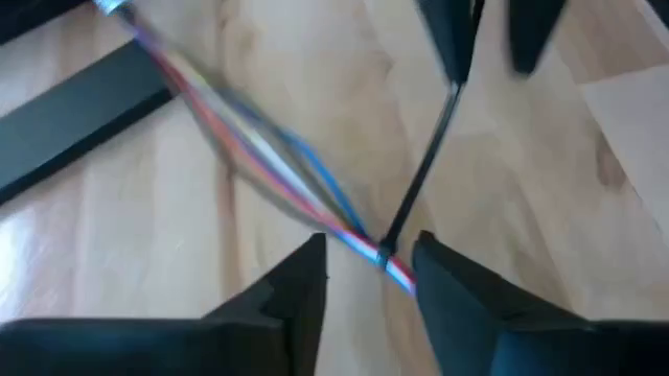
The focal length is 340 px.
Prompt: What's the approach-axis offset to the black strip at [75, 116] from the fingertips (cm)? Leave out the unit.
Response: 10

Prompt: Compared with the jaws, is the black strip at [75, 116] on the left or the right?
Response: left

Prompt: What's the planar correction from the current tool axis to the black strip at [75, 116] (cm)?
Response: left: 16, up: 3

